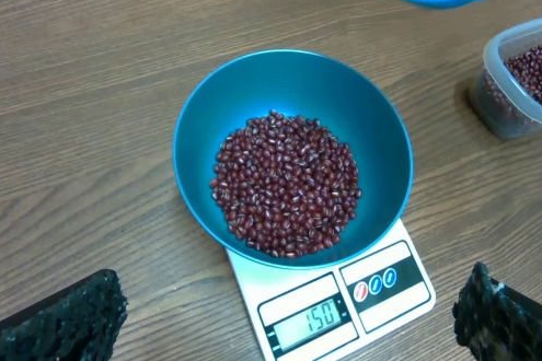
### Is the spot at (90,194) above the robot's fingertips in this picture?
yes

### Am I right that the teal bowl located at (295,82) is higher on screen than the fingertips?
yes

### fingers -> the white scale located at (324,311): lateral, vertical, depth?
right: 2.2 cm, down: 15.7 cm, forward: 13.2 cm

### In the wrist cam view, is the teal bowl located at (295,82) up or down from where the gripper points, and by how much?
up: 0.2 cm

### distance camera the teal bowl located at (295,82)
30.1 cm

